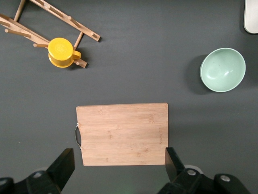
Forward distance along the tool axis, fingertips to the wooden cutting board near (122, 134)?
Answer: 40.7 centimetres
